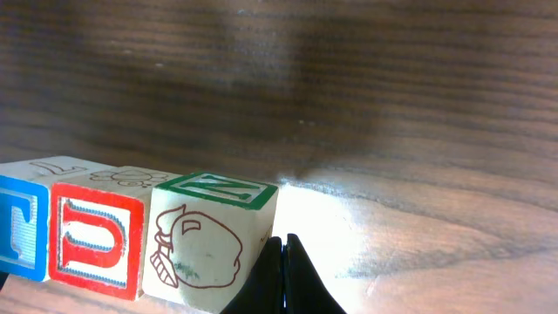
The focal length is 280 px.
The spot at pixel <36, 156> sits 128 millimetres from the camera.
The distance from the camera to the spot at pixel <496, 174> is 104 millimetres.
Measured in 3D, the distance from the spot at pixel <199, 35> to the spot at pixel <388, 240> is 110 millimetres.
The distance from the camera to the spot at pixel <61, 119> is 121 millimetres.
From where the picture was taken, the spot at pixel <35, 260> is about 81 millimetres away.
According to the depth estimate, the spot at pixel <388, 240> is 118 millimetres from the camera.
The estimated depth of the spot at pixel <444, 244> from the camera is 116 millimetres.
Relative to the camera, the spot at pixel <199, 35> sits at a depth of 102 millimetres.
